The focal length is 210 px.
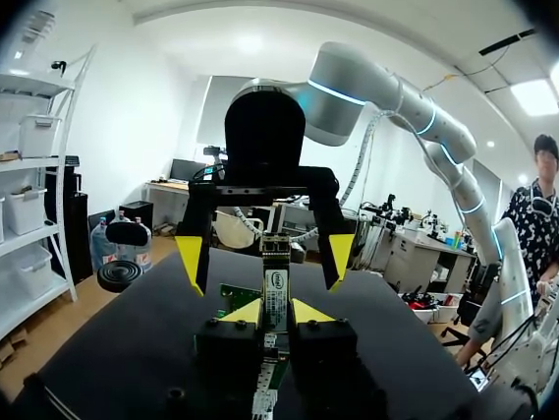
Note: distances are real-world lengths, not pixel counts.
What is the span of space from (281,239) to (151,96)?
297.4 centimetres

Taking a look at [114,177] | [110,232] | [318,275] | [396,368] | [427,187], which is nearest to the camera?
[396,368]

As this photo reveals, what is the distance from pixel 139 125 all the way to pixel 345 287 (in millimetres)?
2757

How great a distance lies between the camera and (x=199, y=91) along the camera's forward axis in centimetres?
291.5

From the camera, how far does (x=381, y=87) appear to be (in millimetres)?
247

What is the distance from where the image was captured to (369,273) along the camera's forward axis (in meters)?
0.65

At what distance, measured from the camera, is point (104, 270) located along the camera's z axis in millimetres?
849

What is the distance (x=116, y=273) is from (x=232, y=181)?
1178 mm

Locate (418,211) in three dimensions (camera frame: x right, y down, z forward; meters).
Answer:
(2.304, -0.003, 2.888)

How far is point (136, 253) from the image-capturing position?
146.8 centimetres

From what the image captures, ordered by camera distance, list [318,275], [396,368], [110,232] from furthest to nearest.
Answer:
[110,232] > [318,275] > [396,368]

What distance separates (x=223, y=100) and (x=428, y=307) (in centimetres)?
383.9

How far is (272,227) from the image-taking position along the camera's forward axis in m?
2.54

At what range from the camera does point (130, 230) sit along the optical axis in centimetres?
107.9

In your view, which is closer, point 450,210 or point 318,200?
point 318,200

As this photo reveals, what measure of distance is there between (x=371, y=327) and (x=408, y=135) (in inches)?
136.23

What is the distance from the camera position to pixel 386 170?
2914 mm

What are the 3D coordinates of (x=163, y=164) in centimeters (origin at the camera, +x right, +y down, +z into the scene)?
(-175.9, -71.5, 275.4)

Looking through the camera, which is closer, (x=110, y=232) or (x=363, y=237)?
(x=110, y=232)

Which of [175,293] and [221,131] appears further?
[221,131]

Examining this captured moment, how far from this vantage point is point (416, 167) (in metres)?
2.83

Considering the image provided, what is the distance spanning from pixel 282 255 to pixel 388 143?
3.44 metres

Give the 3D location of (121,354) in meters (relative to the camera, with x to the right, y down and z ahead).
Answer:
(-0.220, 0.196, 0.168)
